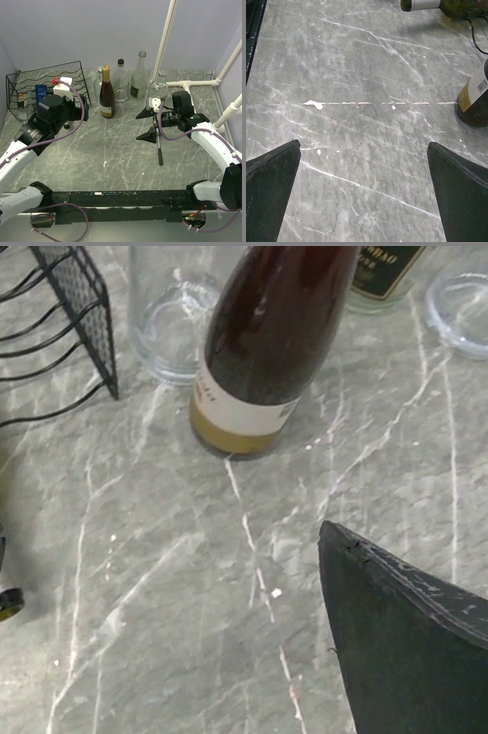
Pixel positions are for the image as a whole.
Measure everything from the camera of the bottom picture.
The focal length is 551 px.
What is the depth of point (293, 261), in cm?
24.7
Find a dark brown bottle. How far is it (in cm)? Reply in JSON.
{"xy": [272, 325], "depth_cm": 27.9}
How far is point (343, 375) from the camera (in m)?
0.476
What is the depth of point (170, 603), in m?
0.398
